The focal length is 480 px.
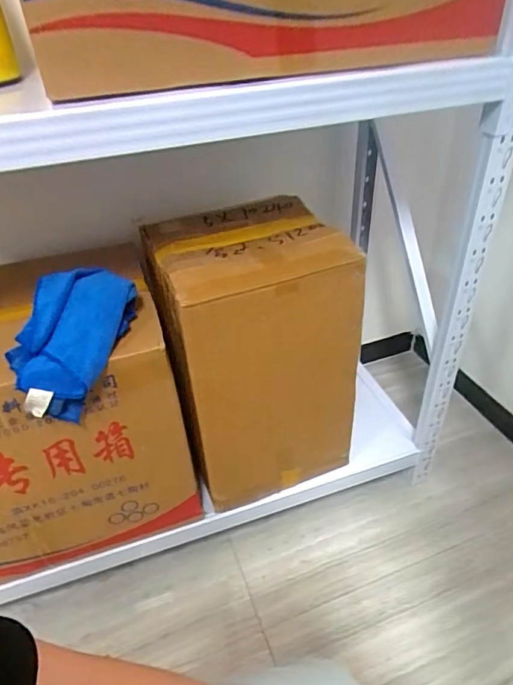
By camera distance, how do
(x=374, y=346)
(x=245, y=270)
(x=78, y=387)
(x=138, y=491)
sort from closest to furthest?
(x=78, y=387)
(x=245, y=270)
(x=138, y=491)
(x=374, y=346)

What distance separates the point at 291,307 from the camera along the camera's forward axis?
768 millimetres

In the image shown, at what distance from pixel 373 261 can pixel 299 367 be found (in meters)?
0.621

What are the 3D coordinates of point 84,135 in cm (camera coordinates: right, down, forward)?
(-19.3, -23.2, 54.2)

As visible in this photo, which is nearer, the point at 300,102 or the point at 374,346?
the point at 300,102

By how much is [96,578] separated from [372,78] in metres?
1.081

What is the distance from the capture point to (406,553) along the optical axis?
1089mm

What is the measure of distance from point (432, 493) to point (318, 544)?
322mm

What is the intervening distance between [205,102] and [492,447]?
117.1cm

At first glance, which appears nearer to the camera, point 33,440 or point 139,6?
point 139,6

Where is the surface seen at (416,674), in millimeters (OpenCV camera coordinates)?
(299, 620, 901)

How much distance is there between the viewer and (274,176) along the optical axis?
888mm

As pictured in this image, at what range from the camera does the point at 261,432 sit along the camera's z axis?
949mm

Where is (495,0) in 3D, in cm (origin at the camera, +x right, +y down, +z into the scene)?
(32.6, -46.4, 65.6)

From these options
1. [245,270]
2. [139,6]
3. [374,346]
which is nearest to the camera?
[139,6]

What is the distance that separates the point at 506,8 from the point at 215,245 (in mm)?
515

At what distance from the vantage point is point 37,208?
98.6cm

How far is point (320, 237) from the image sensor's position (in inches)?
31.62

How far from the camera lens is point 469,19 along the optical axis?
66.5 cm

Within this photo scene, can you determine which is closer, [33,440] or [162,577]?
[33,440]

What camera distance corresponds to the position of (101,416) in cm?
76.5

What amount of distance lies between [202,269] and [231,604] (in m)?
0.724

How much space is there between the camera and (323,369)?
0.908 metres
